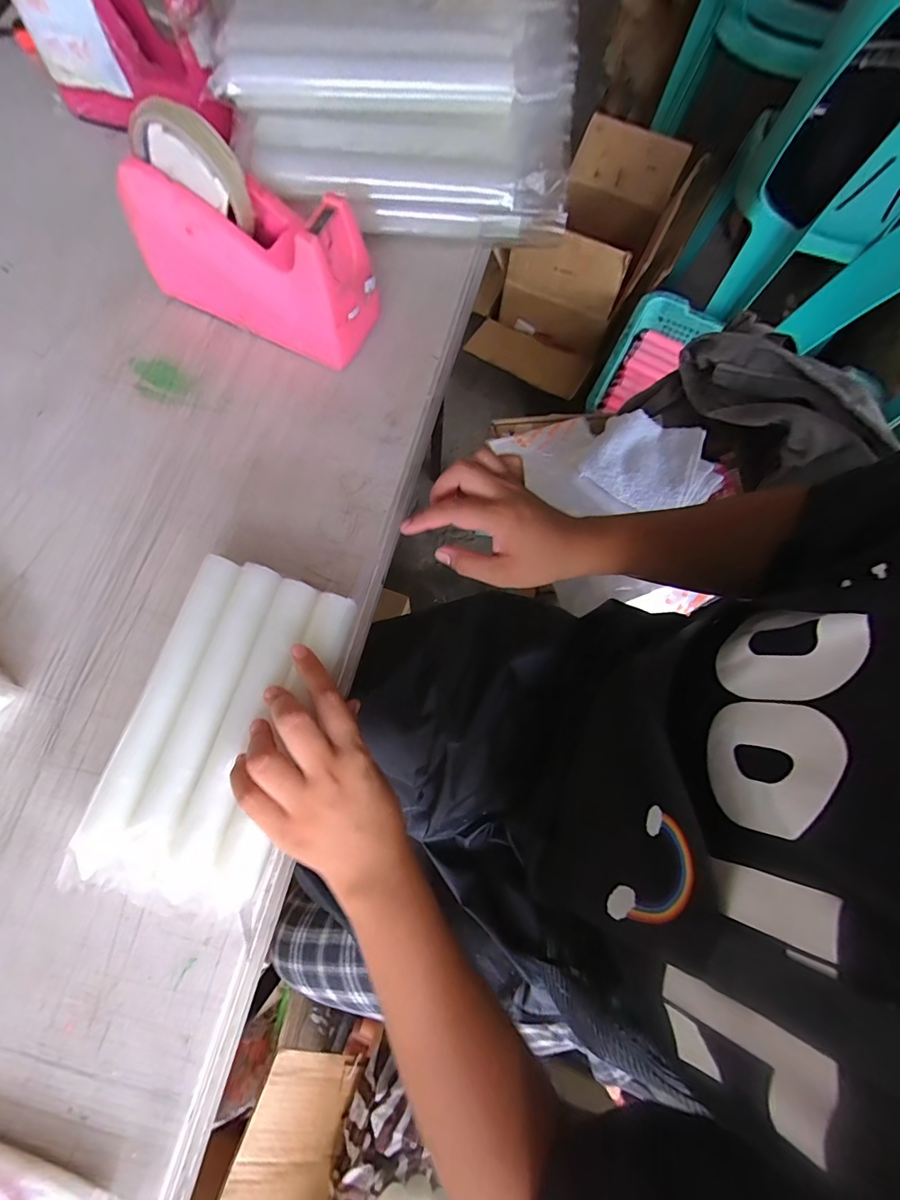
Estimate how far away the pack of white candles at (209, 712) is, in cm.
30.0
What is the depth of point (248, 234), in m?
0.317
